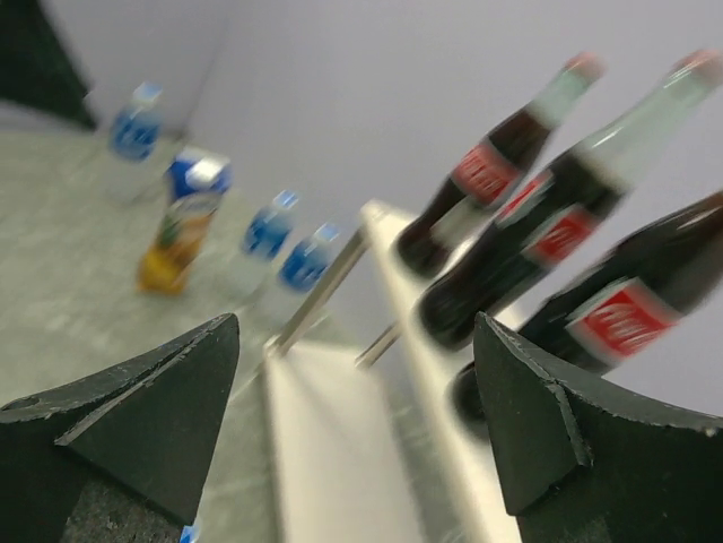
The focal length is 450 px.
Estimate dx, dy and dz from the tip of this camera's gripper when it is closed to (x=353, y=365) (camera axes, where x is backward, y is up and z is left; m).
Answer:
(-0.581, -0.140, 0.022)

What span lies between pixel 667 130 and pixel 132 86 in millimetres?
951

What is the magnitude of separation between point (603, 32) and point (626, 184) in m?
0.36

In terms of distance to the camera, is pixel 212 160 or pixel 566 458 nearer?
pixel 566 458

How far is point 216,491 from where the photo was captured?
0.55 meters

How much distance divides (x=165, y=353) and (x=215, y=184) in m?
0.53

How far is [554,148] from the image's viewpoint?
0.60m

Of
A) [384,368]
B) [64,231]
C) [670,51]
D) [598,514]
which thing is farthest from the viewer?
[384,368]

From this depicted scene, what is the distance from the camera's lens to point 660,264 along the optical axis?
250 mm

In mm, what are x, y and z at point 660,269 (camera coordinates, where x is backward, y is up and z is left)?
(-250, 0, -165)

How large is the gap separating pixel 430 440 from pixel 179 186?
0.59 metres

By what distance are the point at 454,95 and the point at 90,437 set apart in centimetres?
69.6

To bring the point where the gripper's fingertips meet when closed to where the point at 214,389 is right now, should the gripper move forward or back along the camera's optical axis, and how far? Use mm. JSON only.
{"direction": "back", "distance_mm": 23}

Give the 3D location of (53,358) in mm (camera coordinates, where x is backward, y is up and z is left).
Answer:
(-553, -111, 398)

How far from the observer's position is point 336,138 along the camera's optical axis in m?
0.82

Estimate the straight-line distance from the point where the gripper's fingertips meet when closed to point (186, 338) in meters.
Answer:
0.05

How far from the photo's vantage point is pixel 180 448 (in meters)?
0.10

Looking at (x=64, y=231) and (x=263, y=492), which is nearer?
(x=263, y=492)

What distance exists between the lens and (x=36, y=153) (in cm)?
76.1

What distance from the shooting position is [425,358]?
383 mm

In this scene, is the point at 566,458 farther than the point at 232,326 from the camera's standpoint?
No

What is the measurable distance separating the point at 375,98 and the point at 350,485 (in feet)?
1.98

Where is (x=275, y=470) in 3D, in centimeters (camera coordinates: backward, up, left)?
(-60.8, -27.6, 13.1)

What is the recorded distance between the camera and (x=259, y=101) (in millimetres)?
912

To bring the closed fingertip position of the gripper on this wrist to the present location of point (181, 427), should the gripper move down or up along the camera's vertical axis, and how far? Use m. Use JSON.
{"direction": "down", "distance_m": 0.019}

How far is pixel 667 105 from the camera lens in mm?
283

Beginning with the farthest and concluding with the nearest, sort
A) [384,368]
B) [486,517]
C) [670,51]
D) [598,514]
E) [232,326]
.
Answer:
[384,368], [670,51], [486,517], [232,326], [598,514]
